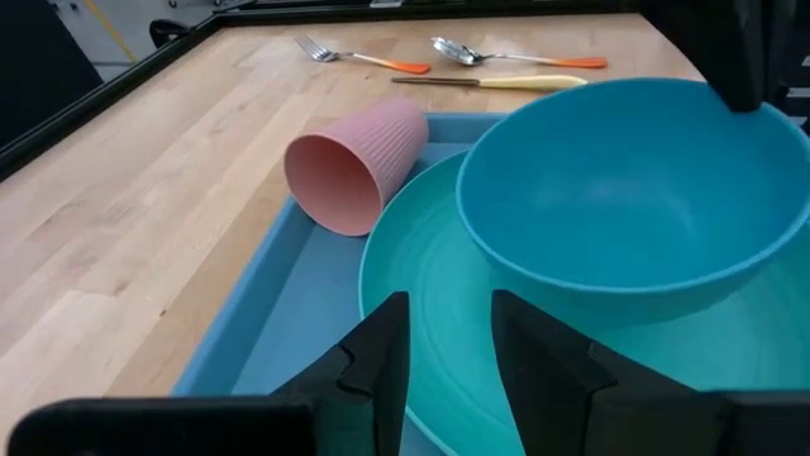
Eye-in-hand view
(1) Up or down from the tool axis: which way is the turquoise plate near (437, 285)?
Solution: down
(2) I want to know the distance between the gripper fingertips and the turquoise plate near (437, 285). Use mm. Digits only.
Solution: 145
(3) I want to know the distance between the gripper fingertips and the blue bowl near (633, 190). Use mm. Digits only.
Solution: 175
